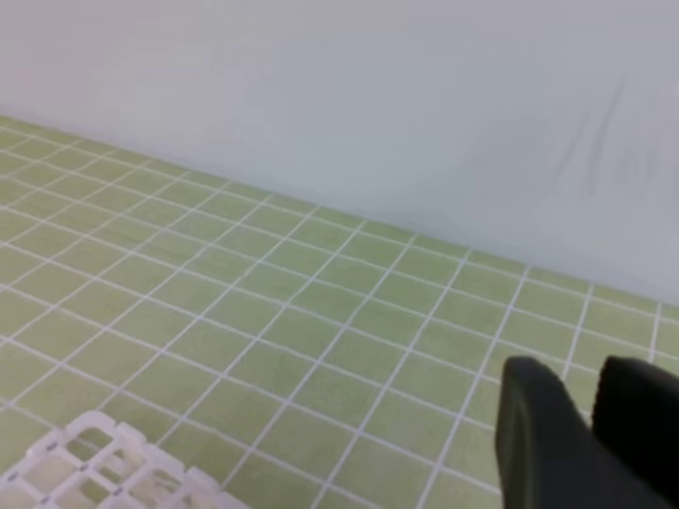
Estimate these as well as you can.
Prompt: Would you say the spot at pixel (574, 237) lies more than 1000 mm from where the camera is?
Response: no

Prompt: Who is nearer to the camera, the spot at pixel (50, 431) or the spot at pixel (358, 47)? Reply in plain English.
Response: The spot at pixel (50, 431) is in front.

Prompt: Depth reading at the spot at pixel (463, 429)? Reply in plain English.
Response: That's 386 mm.

